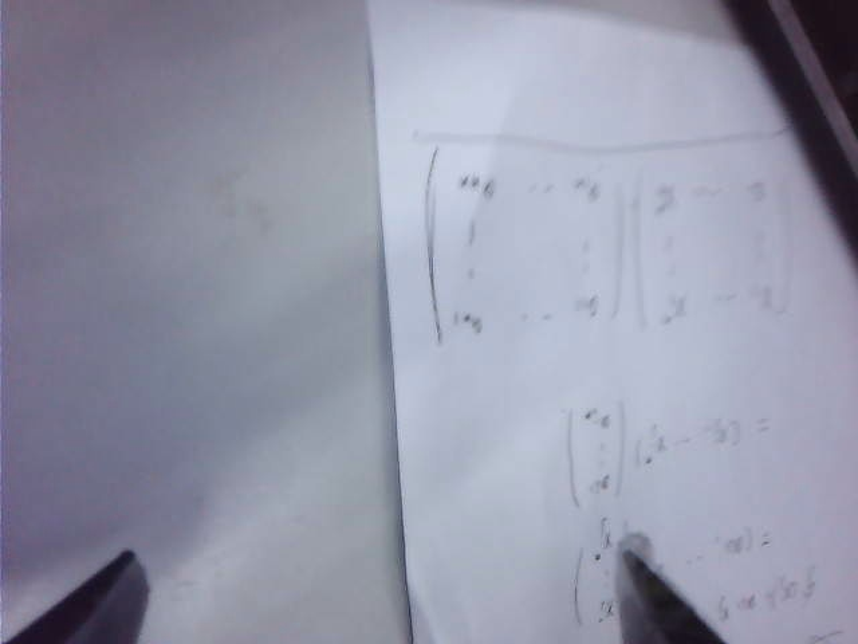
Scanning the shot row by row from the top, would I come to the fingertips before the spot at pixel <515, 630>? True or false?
true
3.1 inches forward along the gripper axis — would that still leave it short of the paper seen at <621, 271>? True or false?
true
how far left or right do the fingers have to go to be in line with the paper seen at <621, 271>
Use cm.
6 centimetres right
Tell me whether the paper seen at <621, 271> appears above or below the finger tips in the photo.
above
